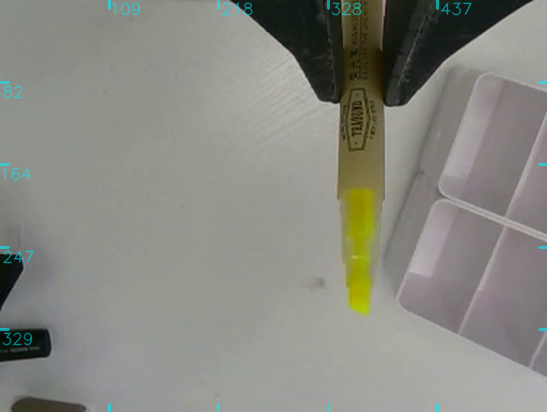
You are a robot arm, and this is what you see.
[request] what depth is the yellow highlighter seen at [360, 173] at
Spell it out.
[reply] Five inches.
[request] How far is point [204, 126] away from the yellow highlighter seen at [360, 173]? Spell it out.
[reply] Fourteen inches.
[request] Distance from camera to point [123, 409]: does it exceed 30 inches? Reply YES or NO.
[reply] NO.
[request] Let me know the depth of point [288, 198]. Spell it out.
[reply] Nineteen inches.
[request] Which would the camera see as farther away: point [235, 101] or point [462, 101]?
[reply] Point [235, 101].
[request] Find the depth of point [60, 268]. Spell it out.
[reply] Twenty inches.
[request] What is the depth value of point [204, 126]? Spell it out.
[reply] Eighteen inches.
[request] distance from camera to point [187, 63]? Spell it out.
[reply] Eighteen inches.
